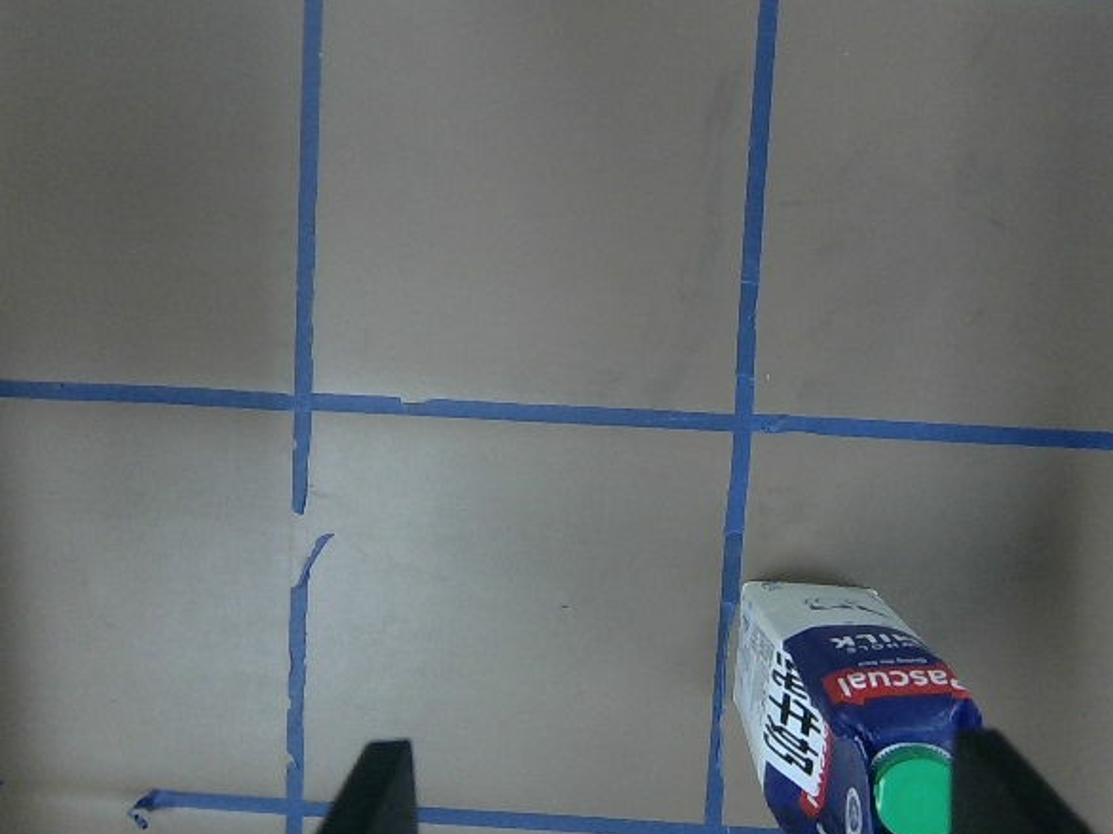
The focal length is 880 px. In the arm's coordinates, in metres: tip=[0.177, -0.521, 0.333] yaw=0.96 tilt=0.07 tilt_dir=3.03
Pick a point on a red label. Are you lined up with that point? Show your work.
Red label: at (849, 686)
Where the gripper would land: (655, 517)
Gap right in the image ~ 0.070 m
Gap up in the image ~ -0.044 m
Image right, in the arm's axes = (cos(yaw), sin(yaw)) = (cos(0.96), sin(0.96)) = (0.574, 0.819)
Image up, in the arm's axes = (-sin(yaw), cos(yaw)) = (-0.819, 0.574)
Move = gap right * image right + gap up * image up = 0.070 * (0.574, 0.819) + (-0.044) * (-0.819, 0.574) = (0.076, 0.032) m
Goal = tip + move = (0.177, -0.521) + (0.076, 0.032) = (0.253, -0.489) m
Distance to move = sqrt(0.076**2 + 0.032**2) = 0.082 m
Lined up (within 0.02 m)? 0.082 >= 0.02, so no
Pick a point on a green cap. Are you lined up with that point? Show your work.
Green cap: at (908, 772)
Where the gripper would land: (655, 517)
Gap right in the image ~ 0.084 m
Gap up in the image ~ -0.067 m
Image right, in the arm's axes = (cos(yaw), sin(yaw)) = (cos(0.96), sin(0.96)) = (0.574, 0.819)
Image up, in the arm's axes = (-sin(yaw), cos(yaw)) = (-0.819, 0.574)
Move = gap right * image right + gap up * image up = 0.084 * (0.574, 0.819) + (-0.067) * (-0.819, 0.574) = (0.103, 0.030) m
Goal = tip + move = (0.177, -0.521) + (0.103, 0.030) = (0.280, -0.491) m
Distance to move = sqrt(0.103**2 + 0.030**2) = 0.107 m
Lined up (within 0.02 m)? 0.107 >= 0.02, so no
